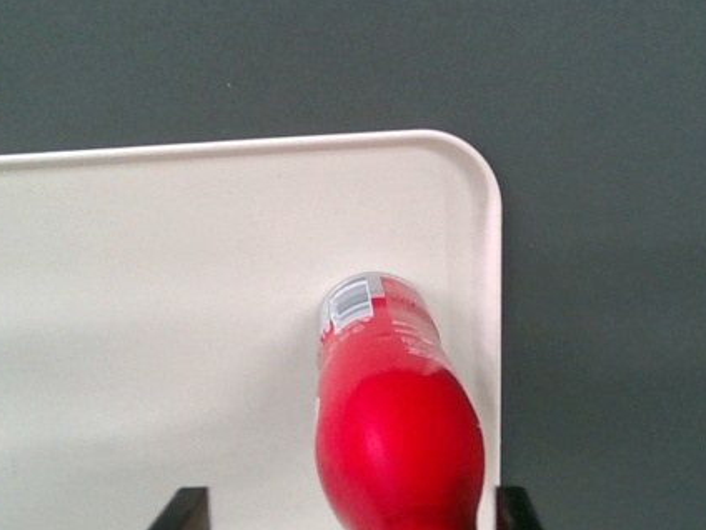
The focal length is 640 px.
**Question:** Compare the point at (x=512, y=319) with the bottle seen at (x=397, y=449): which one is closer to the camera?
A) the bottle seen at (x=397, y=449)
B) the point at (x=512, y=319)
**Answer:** A) the bottle seen at (x=397, y=449)

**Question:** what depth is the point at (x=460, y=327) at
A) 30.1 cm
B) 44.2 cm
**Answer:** A) 30.1 cm

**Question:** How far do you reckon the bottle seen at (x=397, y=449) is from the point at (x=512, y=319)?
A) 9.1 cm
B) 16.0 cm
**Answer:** B) 16.0 cm

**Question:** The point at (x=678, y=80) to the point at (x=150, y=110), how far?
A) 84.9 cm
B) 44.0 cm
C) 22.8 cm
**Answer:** C) 22.8 cm

